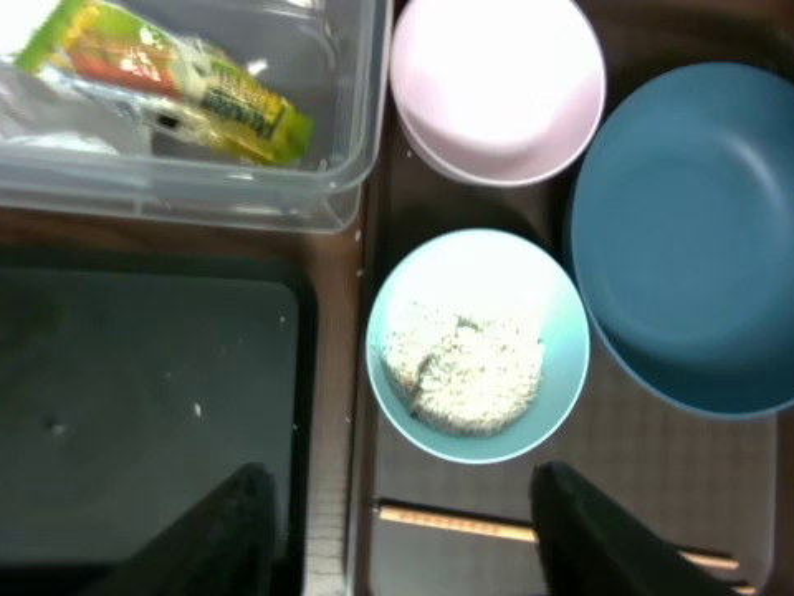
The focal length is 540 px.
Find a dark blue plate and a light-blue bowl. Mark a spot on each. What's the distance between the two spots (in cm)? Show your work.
Dark blue plate: at (723, 245), depth ≈ 35.5 cm
Light-blue bowl: at (478, 265), depth ≈ 30.7 cm
Gap in the image plane ≈ 17.1 cm
Depth gap = 35.5 - 30.7 = 4.8 cm
Straight-line distance = √(gap in the image plane² + depth gap²) = √(17.1² + 4.8²) = 17.8 cm
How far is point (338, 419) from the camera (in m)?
0.31
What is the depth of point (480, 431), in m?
0.30
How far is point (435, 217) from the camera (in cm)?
32.4
